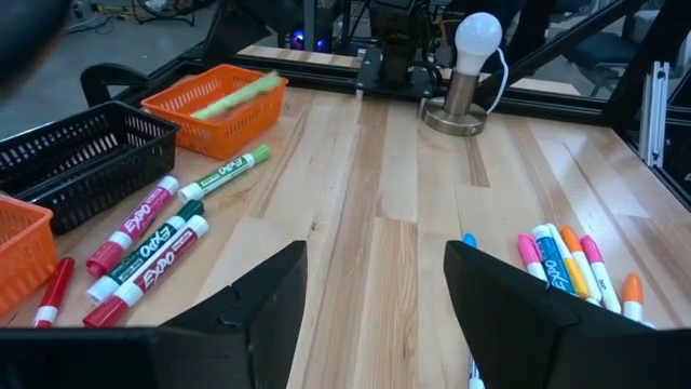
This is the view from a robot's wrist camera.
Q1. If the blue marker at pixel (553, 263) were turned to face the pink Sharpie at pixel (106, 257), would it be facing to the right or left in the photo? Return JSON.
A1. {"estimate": "left"}

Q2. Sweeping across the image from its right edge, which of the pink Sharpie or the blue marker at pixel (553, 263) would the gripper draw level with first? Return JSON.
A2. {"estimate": "the blue marker"}

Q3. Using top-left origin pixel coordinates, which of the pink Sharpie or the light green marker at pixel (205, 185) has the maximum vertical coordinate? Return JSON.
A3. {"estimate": "the pink Sharpie"}

